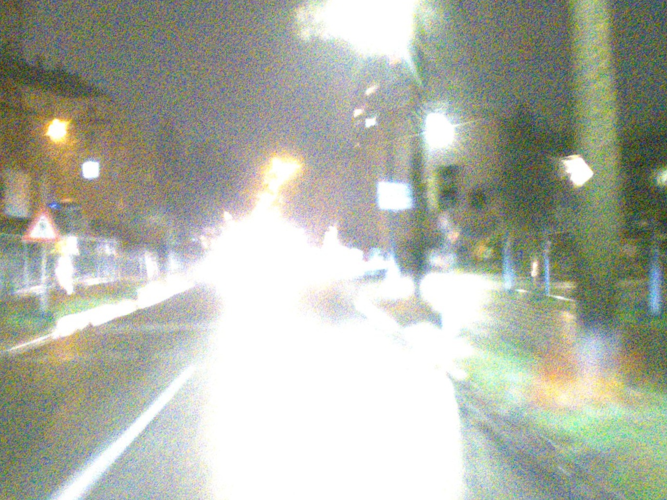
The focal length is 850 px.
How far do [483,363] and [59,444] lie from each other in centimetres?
541

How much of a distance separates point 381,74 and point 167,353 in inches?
567

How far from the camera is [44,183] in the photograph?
18222 mm

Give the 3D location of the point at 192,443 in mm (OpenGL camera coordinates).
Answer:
(-1134, -1483, -6785)

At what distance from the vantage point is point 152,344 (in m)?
14.1

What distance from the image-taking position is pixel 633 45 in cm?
795

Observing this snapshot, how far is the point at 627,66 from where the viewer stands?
800cm

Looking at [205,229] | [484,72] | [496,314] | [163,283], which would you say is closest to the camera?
[496,314]

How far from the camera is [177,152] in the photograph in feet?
242

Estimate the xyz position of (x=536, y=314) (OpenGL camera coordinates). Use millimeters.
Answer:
(1937, -590, -8123)

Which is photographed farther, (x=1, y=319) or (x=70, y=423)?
(x=1, y=319)

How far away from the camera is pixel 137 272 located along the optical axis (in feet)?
121

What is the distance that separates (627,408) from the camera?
7.09 m

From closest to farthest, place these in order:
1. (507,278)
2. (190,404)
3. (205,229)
(190,404) < (507,278) < (205,229)

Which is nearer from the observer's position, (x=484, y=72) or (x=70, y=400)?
(x=70, y=400)

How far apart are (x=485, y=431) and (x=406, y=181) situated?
1820 cm

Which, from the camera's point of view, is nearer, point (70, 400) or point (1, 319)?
point (70, 400)

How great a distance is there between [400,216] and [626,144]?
17.2 m

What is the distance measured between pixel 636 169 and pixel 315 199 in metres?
17.7

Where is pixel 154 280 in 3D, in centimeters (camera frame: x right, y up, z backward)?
(-769, -126, -3622)

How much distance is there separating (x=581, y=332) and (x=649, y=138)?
1.83 m

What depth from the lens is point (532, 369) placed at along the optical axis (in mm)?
9778

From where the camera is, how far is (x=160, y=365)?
37.5 ft
